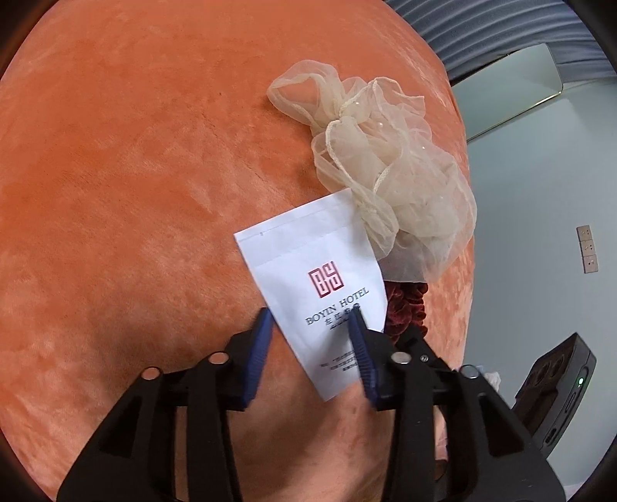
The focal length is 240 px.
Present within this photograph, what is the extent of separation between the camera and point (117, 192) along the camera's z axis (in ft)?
0.27

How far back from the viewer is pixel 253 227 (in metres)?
0.12

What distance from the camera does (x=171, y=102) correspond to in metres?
0.10

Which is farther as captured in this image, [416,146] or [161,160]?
[416,146]

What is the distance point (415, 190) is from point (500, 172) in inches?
64.90

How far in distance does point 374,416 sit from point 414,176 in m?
0.18

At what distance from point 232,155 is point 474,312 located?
1.27m

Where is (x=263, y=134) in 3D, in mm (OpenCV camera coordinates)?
(-29, -72, 133)

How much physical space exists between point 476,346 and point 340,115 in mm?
1194

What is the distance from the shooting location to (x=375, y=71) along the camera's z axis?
0.25 metres

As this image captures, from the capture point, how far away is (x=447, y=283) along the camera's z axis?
232 millimetres

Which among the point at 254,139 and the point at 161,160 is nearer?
the point at 161,160

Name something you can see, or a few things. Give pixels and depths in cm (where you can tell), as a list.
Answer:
- white hotel paper packet (309, 267): 12.6 cm
- orange velvet bed (135, 174): 8.8 cm
- beige mesh pouf (382, 162)

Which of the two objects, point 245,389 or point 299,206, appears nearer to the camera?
point 245,389

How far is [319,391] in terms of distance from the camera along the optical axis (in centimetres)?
12.4

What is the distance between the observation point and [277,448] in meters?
0.10

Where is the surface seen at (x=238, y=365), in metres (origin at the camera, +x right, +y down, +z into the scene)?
(-0.026, 0.042, 0.077)

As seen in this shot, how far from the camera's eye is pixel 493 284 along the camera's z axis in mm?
940
